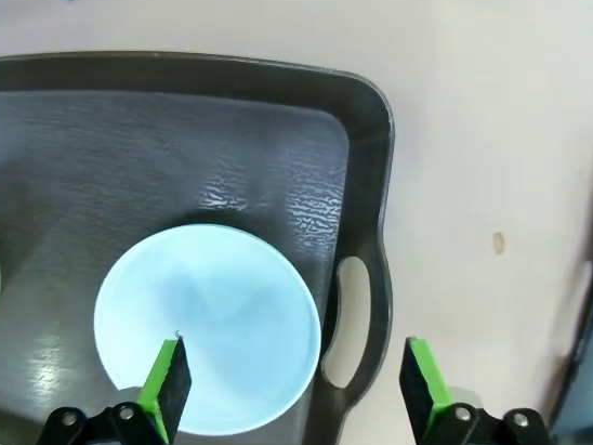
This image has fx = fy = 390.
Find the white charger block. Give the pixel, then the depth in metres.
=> No white charger block visible.
